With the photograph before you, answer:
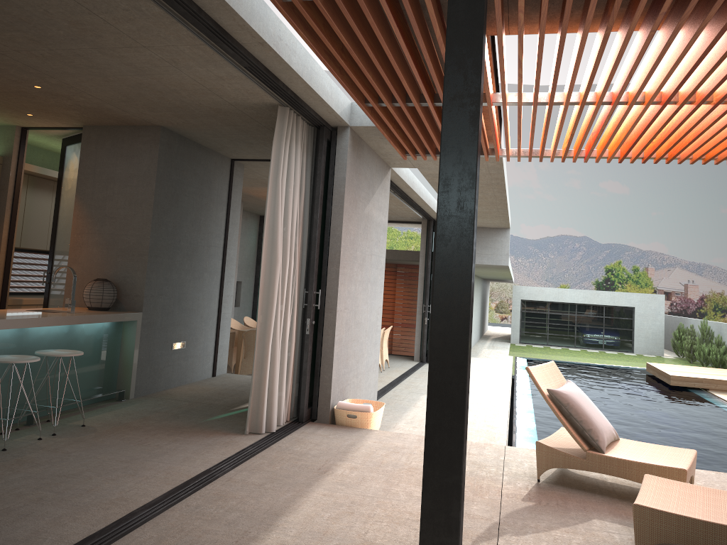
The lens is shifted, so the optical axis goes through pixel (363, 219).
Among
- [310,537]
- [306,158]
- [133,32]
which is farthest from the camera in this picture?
[306,158]

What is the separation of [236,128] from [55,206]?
9.12 feet

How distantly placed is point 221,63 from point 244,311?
11508 mm

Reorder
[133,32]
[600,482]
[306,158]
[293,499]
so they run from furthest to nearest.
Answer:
[306,158], [600,482], [133,32], [293,499]

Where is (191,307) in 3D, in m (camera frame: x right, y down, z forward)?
(-2.12, 1.08, 7.73)

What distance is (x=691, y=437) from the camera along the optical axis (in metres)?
8.04

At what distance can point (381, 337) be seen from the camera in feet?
40.3

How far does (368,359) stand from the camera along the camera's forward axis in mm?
7625

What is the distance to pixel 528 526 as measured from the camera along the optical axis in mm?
3754

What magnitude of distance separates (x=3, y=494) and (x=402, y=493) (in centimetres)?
243

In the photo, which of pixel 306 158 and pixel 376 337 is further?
pixel 376 337

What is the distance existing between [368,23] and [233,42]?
105 centimetres

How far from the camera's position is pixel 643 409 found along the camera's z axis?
9.97 meters

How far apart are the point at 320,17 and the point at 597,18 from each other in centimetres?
158

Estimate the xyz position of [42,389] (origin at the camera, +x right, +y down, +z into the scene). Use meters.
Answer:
(-2.85, 1.51, 5.57)

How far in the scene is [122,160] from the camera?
7.00 m

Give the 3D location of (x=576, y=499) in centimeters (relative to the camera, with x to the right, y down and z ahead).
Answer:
(146, 192, 430)

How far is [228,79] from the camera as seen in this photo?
513 cm

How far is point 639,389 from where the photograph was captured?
12.1 m

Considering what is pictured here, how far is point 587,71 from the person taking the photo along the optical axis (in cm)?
417

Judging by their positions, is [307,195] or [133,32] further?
[307,195]

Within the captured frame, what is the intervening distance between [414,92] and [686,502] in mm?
3135

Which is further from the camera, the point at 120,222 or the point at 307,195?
the point at 120,222
